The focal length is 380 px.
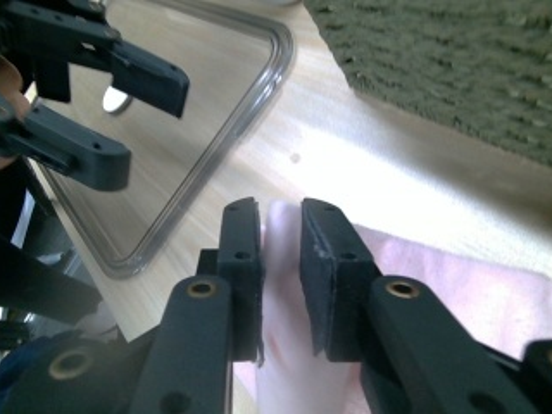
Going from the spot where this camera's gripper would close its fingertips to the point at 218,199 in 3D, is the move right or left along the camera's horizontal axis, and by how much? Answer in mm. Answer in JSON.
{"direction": "left", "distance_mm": 35}

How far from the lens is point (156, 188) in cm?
25.5

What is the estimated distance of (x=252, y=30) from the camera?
0.258 metres

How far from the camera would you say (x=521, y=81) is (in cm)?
11.9

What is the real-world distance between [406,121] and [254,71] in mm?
109

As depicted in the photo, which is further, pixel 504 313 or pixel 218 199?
pixel 218 199

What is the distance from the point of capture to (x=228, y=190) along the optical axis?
22.5 cm

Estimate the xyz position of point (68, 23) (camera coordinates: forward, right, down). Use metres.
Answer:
(0.162, -0.095, -0.084)

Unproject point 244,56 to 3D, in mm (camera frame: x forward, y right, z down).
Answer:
(255, -22, -104)

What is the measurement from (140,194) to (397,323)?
0.233 metres

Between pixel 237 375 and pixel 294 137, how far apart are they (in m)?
0.129

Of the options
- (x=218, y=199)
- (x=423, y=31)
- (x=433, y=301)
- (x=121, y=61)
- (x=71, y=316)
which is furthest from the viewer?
(x=71, y=316)

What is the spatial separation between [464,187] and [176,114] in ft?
0.443

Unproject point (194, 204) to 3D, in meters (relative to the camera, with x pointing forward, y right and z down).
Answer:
(0.235, -0.052, -0.002)

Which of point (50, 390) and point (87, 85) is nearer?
point (50, 390)

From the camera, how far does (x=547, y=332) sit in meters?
0.134

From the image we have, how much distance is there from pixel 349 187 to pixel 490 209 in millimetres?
60

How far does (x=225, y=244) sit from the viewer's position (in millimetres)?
81

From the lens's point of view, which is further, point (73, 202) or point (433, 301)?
point (73, 202)

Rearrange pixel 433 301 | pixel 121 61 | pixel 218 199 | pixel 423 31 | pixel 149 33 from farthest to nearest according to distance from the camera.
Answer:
1. pixel 149 33
2. pixel 218 199
3. pixel 121 61
4. pixel 423 31
5. pixel 433 301

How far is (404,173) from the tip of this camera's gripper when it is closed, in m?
0.088

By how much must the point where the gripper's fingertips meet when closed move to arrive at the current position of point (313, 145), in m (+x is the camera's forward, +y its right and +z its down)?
(0.092, 0.020, -0.039)

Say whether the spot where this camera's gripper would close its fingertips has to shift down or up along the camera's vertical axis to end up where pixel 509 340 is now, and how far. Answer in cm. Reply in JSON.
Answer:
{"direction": "down", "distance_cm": 4.1}

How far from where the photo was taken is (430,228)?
162mm

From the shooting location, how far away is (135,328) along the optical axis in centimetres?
22.5

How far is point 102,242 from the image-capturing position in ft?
0.859

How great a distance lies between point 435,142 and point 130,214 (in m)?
0.199
